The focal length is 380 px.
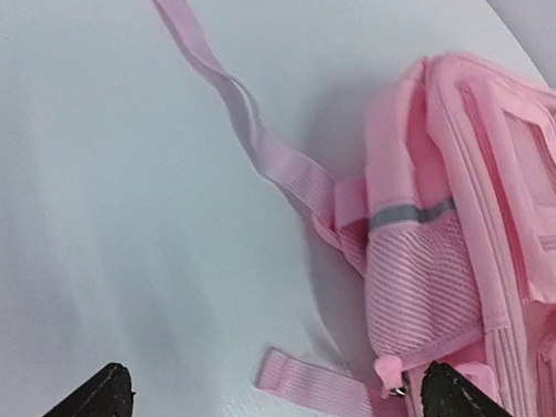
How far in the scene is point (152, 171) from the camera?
0.226m

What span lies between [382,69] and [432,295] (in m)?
0.244

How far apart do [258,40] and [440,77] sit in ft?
0.525

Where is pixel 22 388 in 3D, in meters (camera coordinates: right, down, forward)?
(-0.135, 0.097, 0.153)

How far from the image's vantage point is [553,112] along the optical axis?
26.0 cm

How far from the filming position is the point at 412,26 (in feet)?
1.334

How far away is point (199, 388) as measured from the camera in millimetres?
189

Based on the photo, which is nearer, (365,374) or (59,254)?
(59,254)

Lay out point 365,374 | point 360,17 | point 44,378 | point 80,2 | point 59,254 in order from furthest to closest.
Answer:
1. point 360,17
2. point 80,2
3. point 365,374
4. point 59,254
5. point 44,378

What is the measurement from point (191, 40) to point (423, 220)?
0.220m

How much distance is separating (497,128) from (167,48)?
241mm

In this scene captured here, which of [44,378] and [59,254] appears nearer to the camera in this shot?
[44,378]

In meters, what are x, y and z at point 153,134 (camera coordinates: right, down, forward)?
(-0.082, -0.048, 0.236)

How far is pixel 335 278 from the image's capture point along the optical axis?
243 mm

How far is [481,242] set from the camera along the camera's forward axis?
178mm

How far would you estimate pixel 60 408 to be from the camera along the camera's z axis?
65mm

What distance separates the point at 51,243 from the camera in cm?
18.8

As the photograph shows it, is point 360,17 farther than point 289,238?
Yes

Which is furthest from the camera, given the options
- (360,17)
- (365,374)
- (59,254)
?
(360,17)

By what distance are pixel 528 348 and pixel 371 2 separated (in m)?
0.396

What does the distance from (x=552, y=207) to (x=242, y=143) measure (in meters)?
0.211

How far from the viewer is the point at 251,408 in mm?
194

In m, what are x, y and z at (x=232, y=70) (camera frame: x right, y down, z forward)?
(-0.036, -0.107, 0.279)
